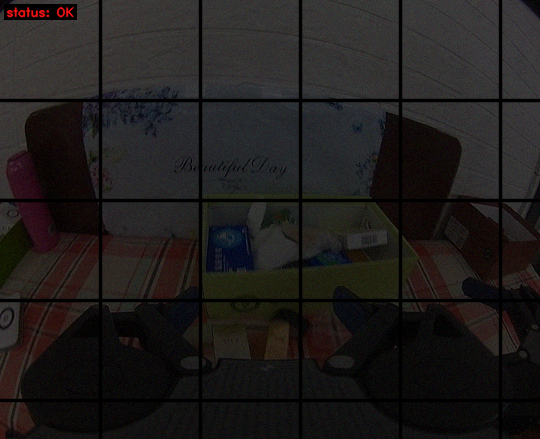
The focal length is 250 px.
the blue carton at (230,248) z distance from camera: 31.0 cm
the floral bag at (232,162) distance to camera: 36.5 cm
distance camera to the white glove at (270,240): 32.5 cm
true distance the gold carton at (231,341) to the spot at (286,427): 23.6 cm
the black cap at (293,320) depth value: 27.6 cm
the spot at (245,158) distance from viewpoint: 36.3 cm
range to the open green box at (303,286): 27.7 cm
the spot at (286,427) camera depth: 3.7 cm
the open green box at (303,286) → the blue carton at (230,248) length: 10.2 cm
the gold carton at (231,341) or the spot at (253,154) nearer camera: The gold carton at (231,341)
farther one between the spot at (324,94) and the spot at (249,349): The spot at (324,94)
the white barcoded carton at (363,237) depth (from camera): 32.8 cm
